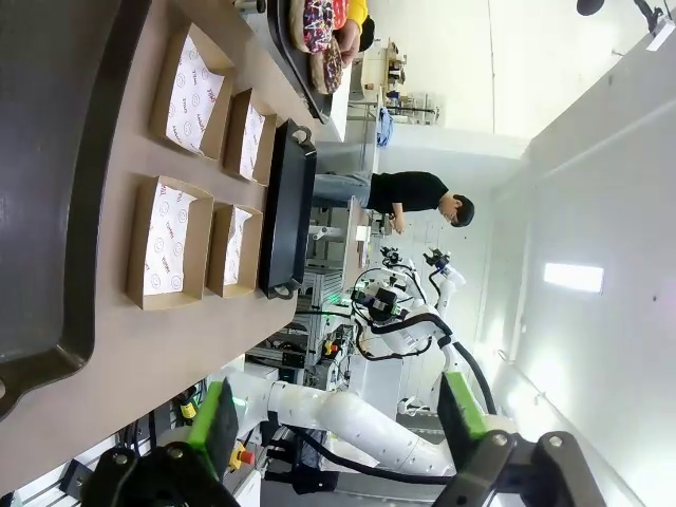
The photo places pixel <372, 153> at a depth of 4.08 m.
Looking through the camera, pixel <297, 98> is about 0.89 m away.
The z-distance from the camera to pixel <285, 362> is 2.61 m.
Of pixel <584, 358> and pixel <528, 174>, the one sitting further away is pixel <528, 174>.
Along the camera's viewing axis, pixel <484, 228> is 4.65 m out.
distance from pixel <528, 174> to pixel <584, 358> is roughly 2.30 m
Pixel <546, 163> is at a depth of 3.42 m.
The segment joining pixel <546, 163> and pixel <285, 362> has a length of 3.14 m.
